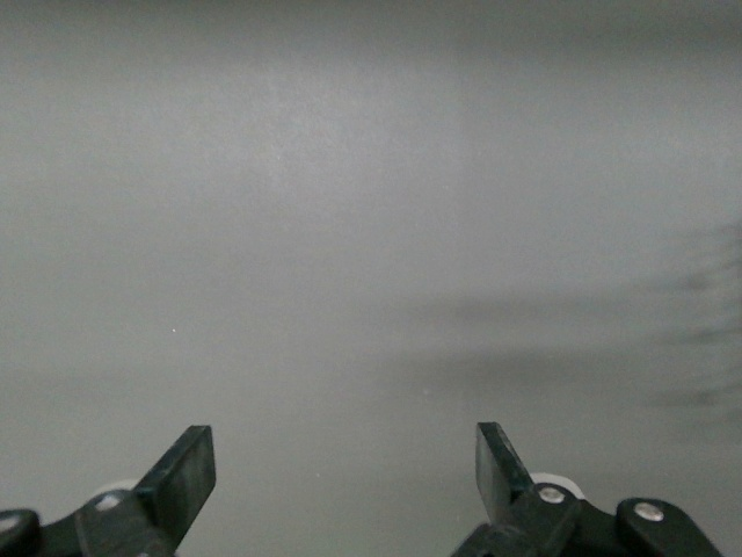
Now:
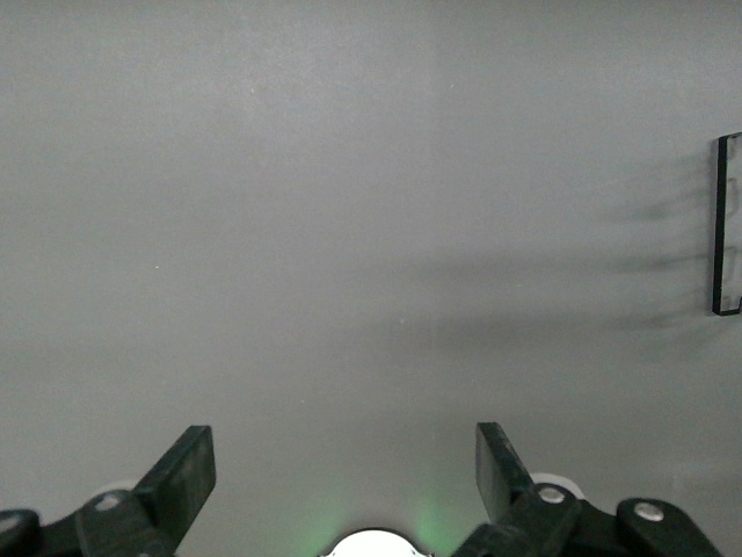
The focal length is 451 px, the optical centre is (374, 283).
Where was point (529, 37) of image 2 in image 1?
[557, 107]
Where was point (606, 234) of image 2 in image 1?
[643, 304]
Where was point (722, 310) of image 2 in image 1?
out of view
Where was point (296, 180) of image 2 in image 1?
[319, 245]
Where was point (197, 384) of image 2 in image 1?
hidden
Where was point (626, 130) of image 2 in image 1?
[660, 198]
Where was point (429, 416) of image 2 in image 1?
[454, 495]
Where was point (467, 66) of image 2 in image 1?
[495, 135]
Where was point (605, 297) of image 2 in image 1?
[644, 370]
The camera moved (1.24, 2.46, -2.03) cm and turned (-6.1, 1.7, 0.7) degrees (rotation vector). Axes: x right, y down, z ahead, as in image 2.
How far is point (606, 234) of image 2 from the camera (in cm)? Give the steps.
Same point in image 1: (643, 304)
Lens distortion: small
With the camera's turn undone = (643, 304) rotated by (6.1, -1.7, -0.7) degrees = (625, 253)
Disparity in x = 625 - 606 = 19 px
Pixels from centre = 625 - 374 = 251 px
Depth = (focal length * move right - pixels from centre * move ahead) / disparity = (451 * 1.24 - 251 * (-2.03)) / 19 = (559.24 - (-509.53)) / 19 = 1068.77 / 19 = 56.3 cm
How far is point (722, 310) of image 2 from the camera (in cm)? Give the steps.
Same point in image 1: out of view, so can't triangulate
Estimated depth ≈ 57.6 cm
